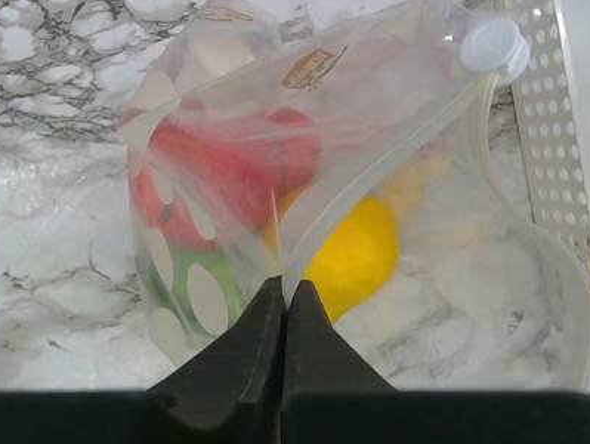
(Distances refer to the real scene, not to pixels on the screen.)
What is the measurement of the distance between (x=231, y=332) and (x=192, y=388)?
0.026 m

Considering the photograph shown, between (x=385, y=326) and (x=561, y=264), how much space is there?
13.8cm

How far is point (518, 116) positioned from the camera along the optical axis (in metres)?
0.410

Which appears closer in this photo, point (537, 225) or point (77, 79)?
point (77, 79)

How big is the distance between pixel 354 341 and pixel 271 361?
336 millimetres

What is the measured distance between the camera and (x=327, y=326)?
10.9 centimetres

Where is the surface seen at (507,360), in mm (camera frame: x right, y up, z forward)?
(163, -106, 438)

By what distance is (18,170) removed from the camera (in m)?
0.374

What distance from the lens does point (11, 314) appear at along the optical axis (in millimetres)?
382

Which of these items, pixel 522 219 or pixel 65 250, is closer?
pixel 65 250

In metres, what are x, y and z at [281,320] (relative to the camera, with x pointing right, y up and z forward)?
(-0.003, -0.019, 0.114)

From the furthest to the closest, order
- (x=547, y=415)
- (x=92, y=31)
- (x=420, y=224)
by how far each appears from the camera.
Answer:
(x=420, y=224)
(x=92, y=31)
(x=547, y=415)

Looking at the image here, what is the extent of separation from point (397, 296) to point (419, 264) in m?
0.029

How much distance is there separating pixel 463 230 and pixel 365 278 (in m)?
0.154

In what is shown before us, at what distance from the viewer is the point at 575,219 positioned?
365 millimetres

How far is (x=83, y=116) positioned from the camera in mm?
377

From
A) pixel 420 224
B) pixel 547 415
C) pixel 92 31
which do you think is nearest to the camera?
pixel 547 415

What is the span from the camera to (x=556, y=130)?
366 millimetres

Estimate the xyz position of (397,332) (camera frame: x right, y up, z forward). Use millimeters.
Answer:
(75, -81, 423)

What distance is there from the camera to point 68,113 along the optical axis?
375 millimetres

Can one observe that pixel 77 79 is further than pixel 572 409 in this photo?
Yes

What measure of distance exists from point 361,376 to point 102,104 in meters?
0.337

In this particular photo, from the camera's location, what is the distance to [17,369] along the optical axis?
1.267ft
